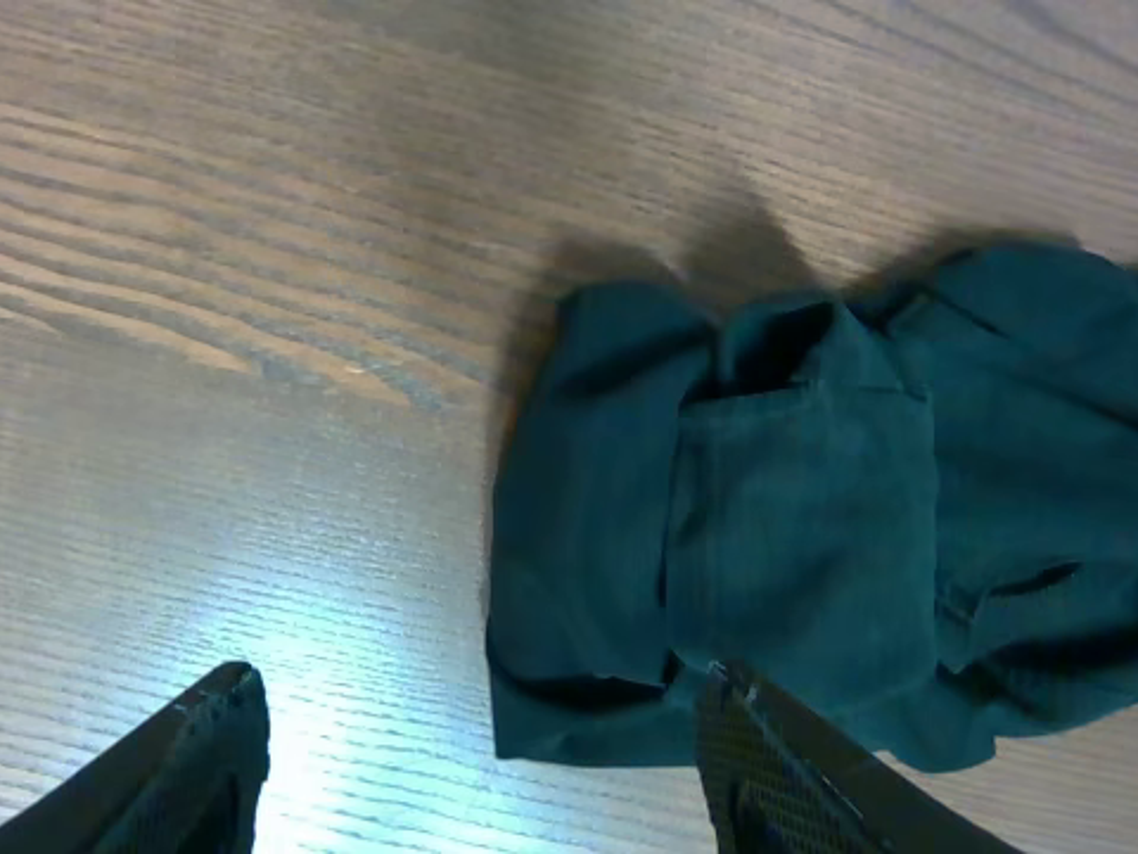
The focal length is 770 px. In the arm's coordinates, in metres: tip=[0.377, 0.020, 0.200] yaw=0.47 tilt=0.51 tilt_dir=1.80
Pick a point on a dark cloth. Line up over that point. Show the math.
Dark cloth: pixel (883, 494)
Going straight down, the gripper lands at: (411, 533)
Offset right in the picture ≈ 0.145 m
Offset up in the picture ≈ 0.019 m
Picture right, in the arm's axes = (cos(yaw), sin(yaw)) = (cos(0.47), sin(0.47)) = (0.892, 0.453)
Picture up, in the arm's axes = (-sin(yaw), cos(yaw)) = (-0.453, 0.892)
Move = offset right × picture right + offset up × picture up = 0.145 × (0.892, 0.453) + 0.019 × (-0.453, 0.892) = (0.121, 0.083) m
Target = tip + move = (0.377, 0.020) + (0.121, 0.083) = (0.498, 0.103) m
Distance to move = √(0.121² + 0.083²) = 0.147 m
Lined up before moving (within 0.02 m)? 0.147 ≥ 0.02, so no
